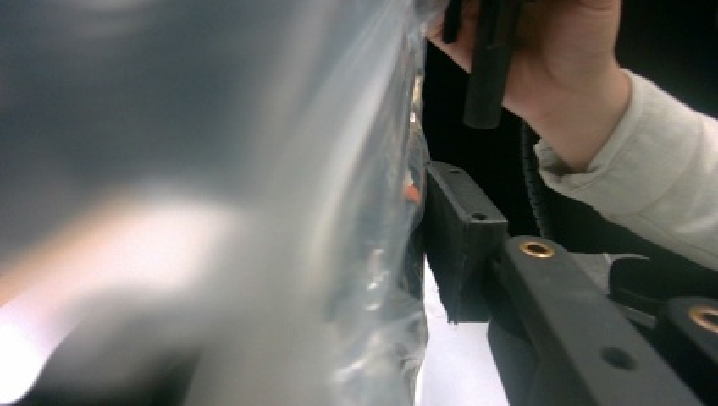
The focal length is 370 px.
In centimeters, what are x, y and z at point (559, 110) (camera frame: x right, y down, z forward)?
(13.7, -6.4, 25.1)

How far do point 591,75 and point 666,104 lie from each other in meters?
0.074

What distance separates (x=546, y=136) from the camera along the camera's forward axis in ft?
0.906

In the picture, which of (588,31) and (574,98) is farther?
(574,98)

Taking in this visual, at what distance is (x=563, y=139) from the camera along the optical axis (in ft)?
0.888

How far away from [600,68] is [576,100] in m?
0.025

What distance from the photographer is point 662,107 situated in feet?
0.828

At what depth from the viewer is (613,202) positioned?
28.4 centimetres

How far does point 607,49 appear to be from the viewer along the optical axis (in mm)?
215

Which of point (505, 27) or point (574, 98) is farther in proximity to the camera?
point (574, 98)

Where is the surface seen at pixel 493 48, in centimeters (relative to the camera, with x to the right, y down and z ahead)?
(7.9, -9.1, 21.5)

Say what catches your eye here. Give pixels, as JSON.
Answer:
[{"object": "film", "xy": [373, 210]}]

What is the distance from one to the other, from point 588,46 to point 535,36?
30 mm

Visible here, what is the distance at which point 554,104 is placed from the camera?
0.811 ft

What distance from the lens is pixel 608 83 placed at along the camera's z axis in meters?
0.236

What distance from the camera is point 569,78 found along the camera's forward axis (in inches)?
9.06

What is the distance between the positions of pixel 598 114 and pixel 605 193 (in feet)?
0.220
